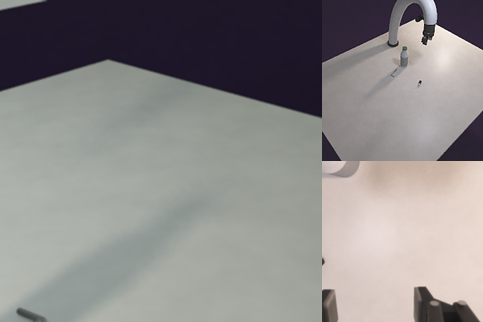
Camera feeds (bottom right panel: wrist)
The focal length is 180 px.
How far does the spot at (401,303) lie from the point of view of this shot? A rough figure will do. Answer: Depth: 38 centimetres.
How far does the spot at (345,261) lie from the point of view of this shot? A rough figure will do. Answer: Depth: 35 centimetres.
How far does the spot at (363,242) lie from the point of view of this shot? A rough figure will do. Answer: Depth: 34 centimetres.
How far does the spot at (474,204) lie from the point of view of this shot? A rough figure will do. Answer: Depth: 33 centimetres.
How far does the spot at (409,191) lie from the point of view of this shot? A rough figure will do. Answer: Depth: 32 centimetres.
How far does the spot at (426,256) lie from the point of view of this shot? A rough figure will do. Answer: Depth: 35 centimetres.
